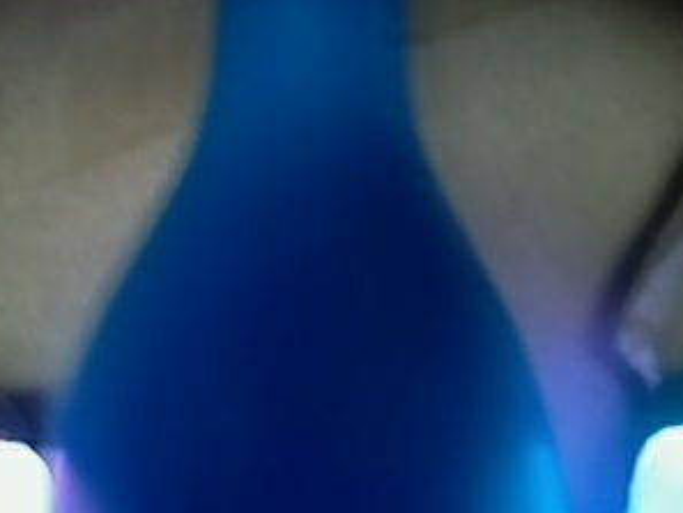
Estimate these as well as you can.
(1) In this picture, how far from the camera is the spot at pixel (631, 40)? Roughly is fine.
Solution: 3 inches
(2) How far is the spot at pixel (49, 196) from me, looking through this camera? Roughly is fine.
Solution: 3 inches
(3) How far back from the lens is the spot at pixel (587, 86)? Roughly is fine.
Solution: 3 inches
(4) how far the spot at pixel (631, 40) from the spot at pixel (180, 127)
Roughly is fine.
Solution: 2 inches
